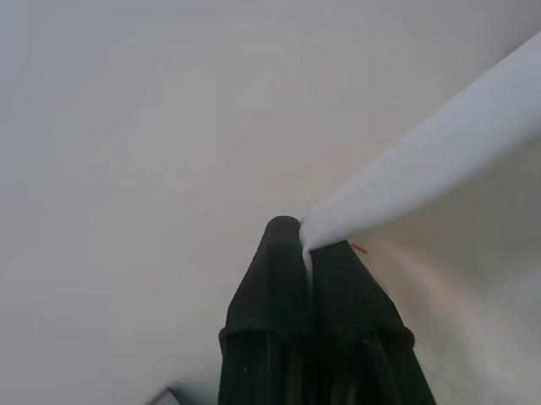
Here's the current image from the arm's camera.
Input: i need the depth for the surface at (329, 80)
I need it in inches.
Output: 19.4 in
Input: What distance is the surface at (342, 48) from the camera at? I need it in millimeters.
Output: 478 mm
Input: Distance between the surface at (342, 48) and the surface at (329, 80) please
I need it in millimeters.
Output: 47 mm
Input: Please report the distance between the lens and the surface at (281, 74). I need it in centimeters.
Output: 48.4 cm
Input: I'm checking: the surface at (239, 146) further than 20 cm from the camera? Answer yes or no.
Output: yes
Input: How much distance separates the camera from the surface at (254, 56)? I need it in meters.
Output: 0.472 m
